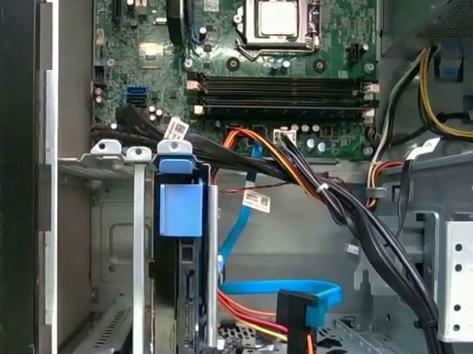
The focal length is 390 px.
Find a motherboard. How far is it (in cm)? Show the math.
Position in the image: (266, 54)
Opposite edges: (93, 68), (377, 68)
Apparent span = 377 − 93 = 284 px
Real span ≈ 24.1 cm
Distance from the camera = focal length × real span ÷ apparent span = 390 × 24.1 ÷ 284 = 33.1 cm
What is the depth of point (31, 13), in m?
0.173
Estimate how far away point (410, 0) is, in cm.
29.6
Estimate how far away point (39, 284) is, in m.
0.179
